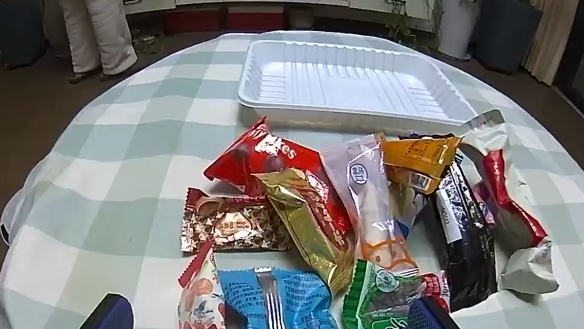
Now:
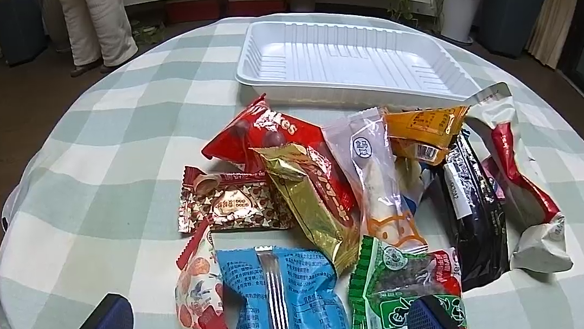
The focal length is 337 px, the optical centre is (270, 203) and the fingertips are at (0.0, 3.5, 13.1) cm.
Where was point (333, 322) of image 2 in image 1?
out of view
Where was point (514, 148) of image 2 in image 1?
[505, 174]
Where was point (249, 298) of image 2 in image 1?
[250, 317]
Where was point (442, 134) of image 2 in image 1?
[435, 164]
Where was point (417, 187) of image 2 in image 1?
[410, 212]
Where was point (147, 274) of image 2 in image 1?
[149, 290]
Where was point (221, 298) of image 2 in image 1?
[224, 318]
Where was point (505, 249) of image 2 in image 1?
[493, 271]
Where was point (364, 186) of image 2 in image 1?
[359, 211]
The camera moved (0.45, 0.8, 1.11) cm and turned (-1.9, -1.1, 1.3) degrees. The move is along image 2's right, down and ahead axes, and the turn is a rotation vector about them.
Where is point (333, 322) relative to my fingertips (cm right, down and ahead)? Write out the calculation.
In image 1: out of view, so can't triangulate
Estimated depth ~ 17.3 cm
Right of the camera ~ 3.4 cm
Down from the camera ~ 6.5 cm
From the fingertips = (right, down, depth) - fingertips = (3.4, 6.5, 17.3) - (0.0, 3.5, 13.1) = (3.4, 3.0, 4.2) cm
Between the fingers? no
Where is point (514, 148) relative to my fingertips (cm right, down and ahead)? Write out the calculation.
In image 1: (505, 174)
Lens distortion: too large to triangulate
Estimated depth ~ 22.3 cm
Right of the camera ~ 20.3 cm
Down from the camera ~ -4.6 cm
From the fingertips = (right, down, depth) - fingertips = (20.3, -4.6, 22.3) - (0.0, 3.5, 13.1) = (20.3, -8.1, 9.2) cm
Between the fingers? no
